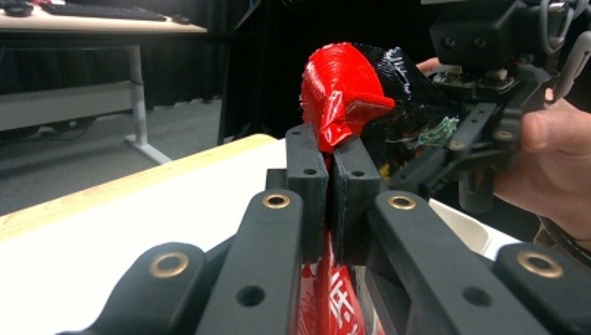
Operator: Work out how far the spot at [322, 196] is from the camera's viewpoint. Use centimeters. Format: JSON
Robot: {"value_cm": 9}
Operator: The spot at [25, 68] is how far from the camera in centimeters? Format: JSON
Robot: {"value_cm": 167}
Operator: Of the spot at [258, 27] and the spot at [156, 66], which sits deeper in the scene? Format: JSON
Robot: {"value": "spot at [156, 66]"}
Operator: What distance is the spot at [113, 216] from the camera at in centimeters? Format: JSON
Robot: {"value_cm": 40}
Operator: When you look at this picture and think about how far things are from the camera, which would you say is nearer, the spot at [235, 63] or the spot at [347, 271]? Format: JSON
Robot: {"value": "spot at [347, 271]"}
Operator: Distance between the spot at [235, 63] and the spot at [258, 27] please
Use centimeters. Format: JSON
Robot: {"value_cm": 19}
